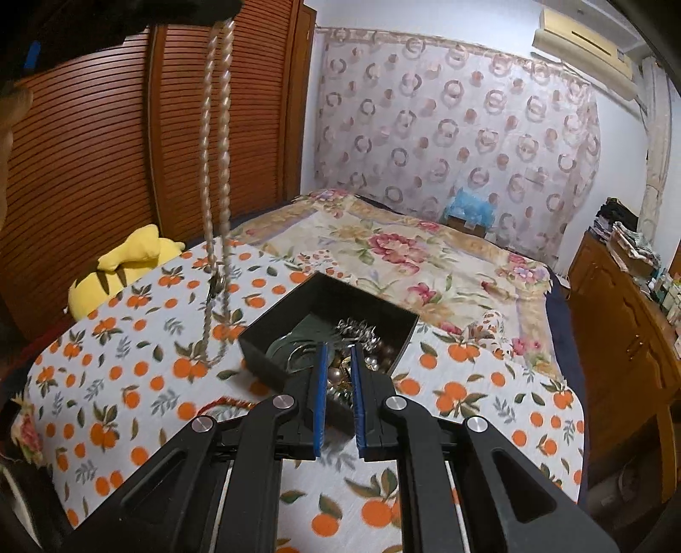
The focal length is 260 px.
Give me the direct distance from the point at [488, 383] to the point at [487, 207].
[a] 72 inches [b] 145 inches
[a] 72 inches
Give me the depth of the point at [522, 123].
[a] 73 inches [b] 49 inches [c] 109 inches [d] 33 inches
[b] 49 inches
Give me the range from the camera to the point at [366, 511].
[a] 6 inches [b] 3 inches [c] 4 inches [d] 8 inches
[a] 6 inches
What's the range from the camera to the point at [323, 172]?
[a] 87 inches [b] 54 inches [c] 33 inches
[a] 87 inches
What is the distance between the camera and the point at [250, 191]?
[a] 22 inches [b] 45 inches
[b] 45 inches
